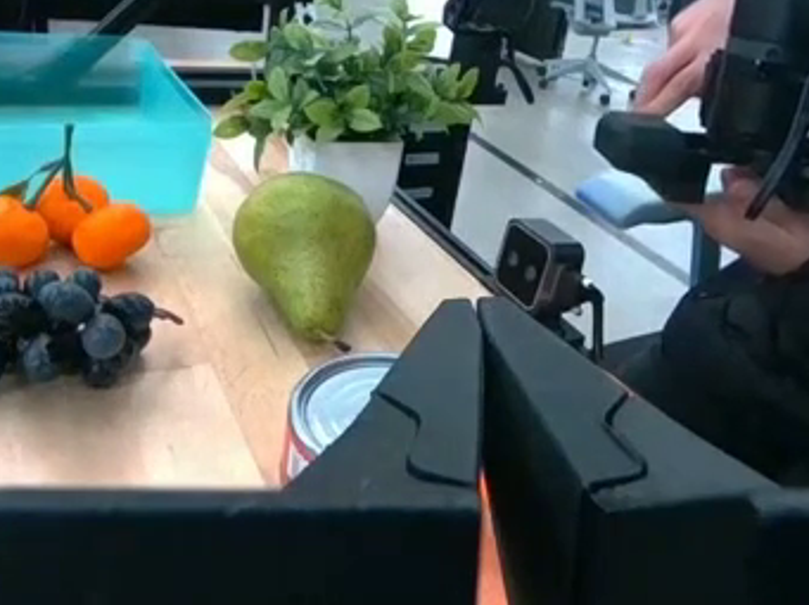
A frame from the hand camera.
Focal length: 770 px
Operator question: how far should I jog the arm left/right and up/down to center on the tuna can in mm? No need to be exact.
For the TCP to aim directly at the tuna can, the required in-plane correction is 42 mm left and 128 mm down.

Going 100 mm along the direction the fingers point: short of the tuna can still? Yes or no?
yes

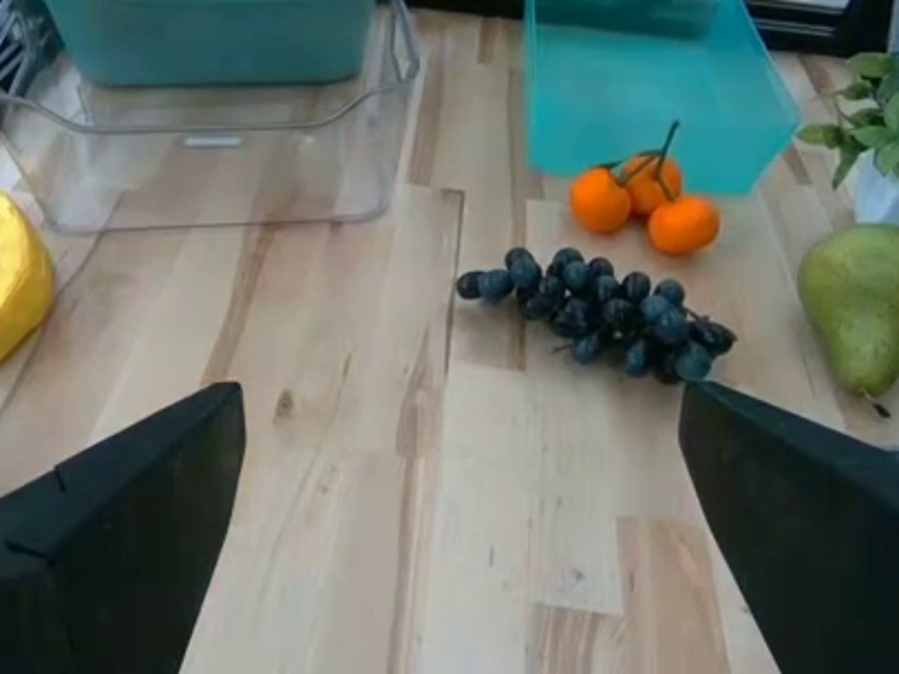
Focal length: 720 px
Going 500 mm along the direction the fingers point: short of the banana still? Yes or no?
no

